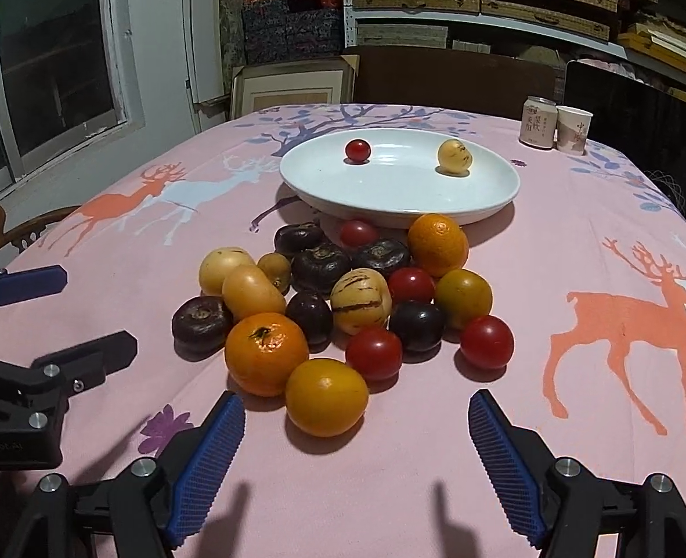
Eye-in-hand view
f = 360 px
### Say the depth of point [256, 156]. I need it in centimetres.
50.6 cm

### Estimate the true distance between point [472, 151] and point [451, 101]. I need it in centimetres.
108.4 cm

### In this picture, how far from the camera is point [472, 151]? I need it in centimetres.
41.8 cm

